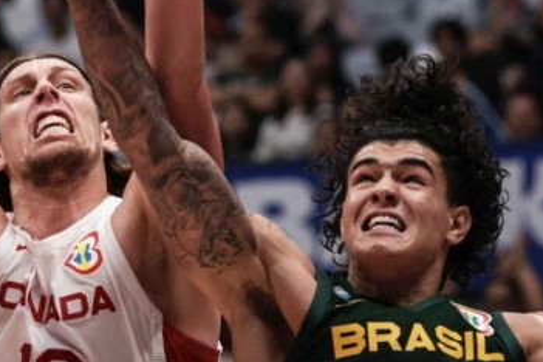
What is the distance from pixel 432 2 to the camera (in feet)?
41.4

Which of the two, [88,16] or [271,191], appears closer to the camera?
[88,16]

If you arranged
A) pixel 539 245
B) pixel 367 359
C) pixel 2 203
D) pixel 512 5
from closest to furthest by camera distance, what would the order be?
pixel 367 359 → pixel 2 203 → pixel 539 245 → pixel 512 5

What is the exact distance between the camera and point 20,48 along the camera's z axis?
1304 cm

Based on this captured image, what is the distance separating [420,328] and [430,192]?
1.34 ft

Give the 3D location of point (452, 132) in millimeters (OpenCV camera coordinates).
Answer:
(516, -139, 5270)

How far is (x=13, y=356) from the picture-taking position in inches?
199

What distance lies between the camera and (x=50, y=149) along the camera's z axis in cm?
526

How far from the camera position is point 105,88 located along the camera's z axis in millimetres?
4906

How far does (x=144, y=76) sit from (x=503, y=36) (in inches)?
262

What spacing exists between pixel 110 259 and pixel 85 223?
0.62ft

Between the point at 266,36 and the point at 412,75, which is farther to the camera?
the point at 266,36

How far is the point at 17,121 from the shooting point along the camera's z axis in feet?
17.6

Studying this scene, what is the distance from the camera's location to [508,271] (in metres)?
9.54

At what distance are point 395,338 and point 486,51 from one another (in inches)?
250

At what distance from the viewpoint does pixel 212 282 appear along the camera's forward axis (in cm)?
490

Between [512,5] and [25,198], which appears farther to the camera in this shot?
[512,5]

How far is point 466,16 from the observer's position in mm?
12276

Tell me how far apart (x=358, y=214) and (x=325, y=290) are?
221 mm

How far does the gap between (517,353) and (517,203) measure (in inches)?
194

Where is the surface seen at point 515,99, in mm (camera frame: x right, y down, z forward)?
(1370, -456, 10368)

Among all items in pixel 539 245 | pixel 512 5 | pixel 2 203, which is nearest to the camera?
pixel 2 203

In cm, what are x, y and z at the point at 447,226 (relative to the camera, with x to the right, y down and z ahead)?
(49, 13, 512)
